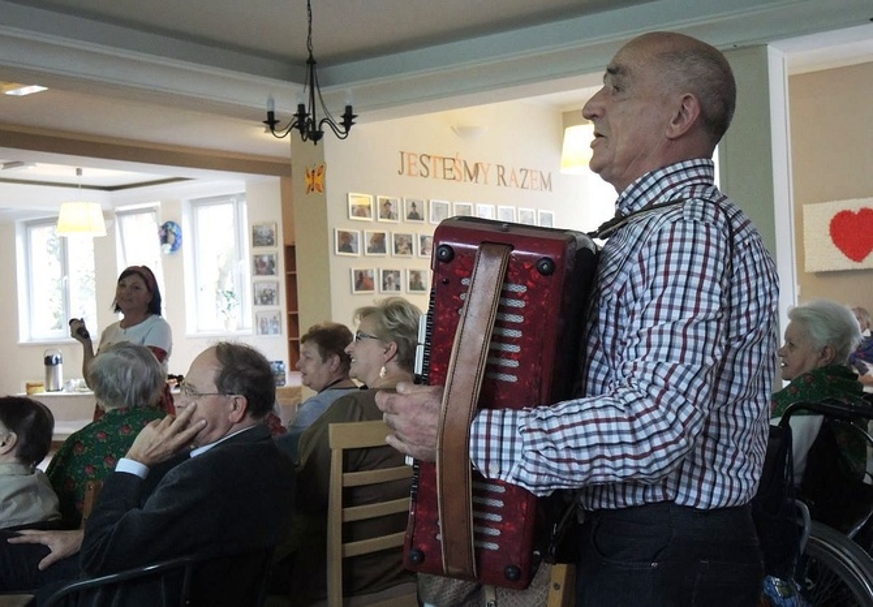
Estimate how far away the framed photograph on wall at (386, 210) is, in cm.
818.8
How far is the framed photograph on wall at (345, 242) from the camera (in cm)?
775.0
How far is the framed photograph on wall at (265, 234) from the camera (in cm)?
1183.6
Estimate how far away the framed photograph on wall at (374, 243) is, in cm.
802.3
